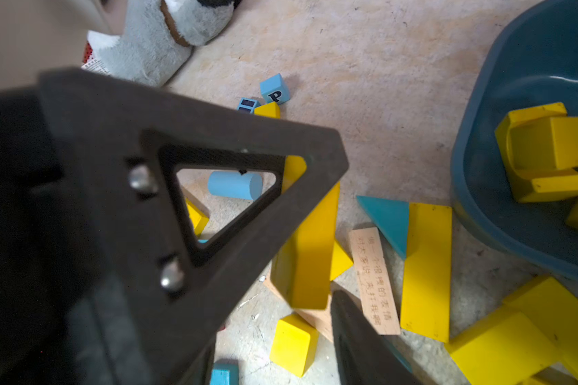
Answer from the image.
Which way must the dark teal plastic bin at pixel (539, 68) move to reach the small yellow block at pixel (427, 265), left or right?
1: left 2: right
1: left
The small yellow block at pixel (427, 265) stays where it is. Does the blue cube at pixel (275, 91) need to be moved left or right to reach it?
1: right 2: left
1: right
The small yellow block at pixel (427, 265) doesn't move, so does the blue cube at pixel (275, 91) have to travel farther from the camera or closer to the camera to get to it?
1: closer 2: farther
1: closer
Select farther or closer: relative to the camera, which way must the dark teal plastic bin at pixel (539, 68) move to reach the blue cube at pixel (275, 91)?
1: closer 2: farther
2: farther
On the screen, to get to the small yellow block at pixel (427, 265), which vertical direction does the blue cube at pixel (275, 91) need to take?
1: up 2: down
2: down
